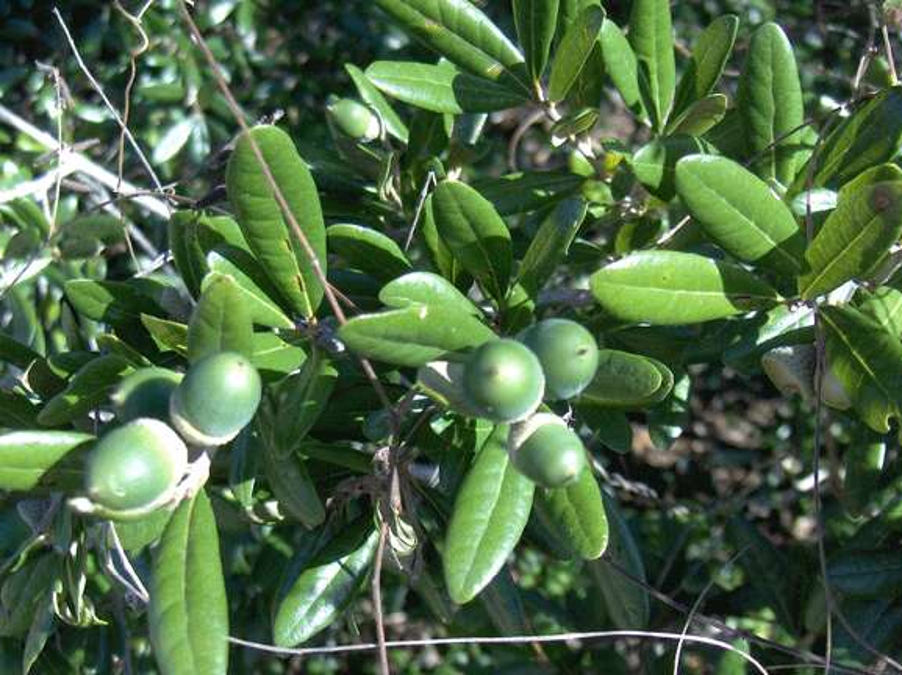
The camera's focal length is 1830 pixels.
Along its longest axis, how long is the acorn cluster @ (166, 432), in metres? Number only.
0.032
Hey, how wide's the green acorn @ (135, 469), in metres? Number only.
0.013
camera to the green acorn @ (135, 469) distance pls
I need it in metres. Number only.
0.269
